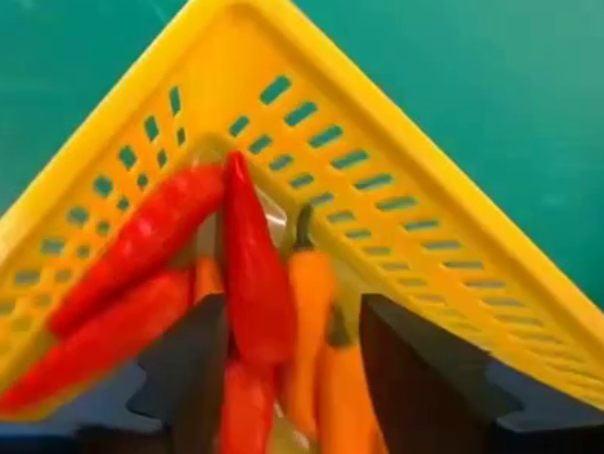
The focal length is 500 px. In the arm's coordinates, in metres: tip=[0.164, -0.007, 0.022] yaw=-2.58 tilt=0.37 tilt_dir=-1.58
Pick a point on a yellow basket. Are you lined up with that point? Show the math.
Yellow basket: pixel (230, 55)
Spot straight below the gripper: (292, 312)
Error right in the picture ≈ -0.019 m
Error up in the picture ≈ 0.053 m
Picture right, in the arm's axes = (cos(yaw), sin(yaw)) = (cos(-2.58), sin(-2.58)) = (-0.846, -0.533)
Picture up, in the arm's axes = (-sin(yaw), cos(yaw)) = (0.533, -0.846)
Move = error right × picture right + error up × picture up = -0.019 × (-0.846, -0.533) + 0.053 × (0.533, -0.846) = (0.044, -0.035) m
Goal = tip + move = (0.164, -0.007) + (0.044, -0.035) = (0.208, -0.042) m
Length of the move = √(0.044² + (-0.035)²) = 0.056 m
Lined up (within 0.02 m)? 0.056 ≥ 0.02, so no
